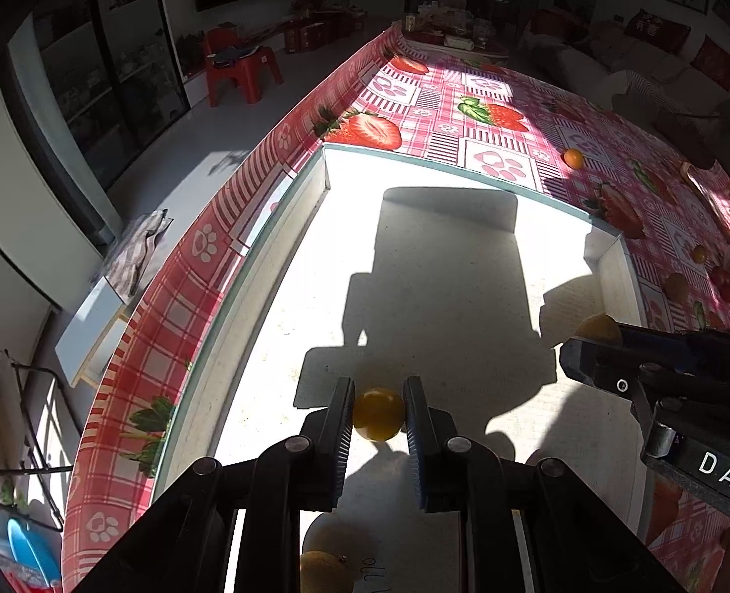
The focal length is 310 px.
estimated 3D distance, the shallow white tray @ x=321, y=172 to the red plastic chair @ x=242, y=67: 181 centimeters
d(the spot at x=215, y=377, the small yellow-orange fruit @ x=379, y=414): 7 centimeters
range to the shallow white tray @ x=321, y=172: 18 centimeters
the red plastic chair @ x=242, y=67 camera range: 130 centimeters
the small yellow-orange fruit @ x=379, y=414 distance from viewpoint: 11 centimeters
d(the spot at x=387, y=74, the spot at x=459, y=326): 34 centimeters
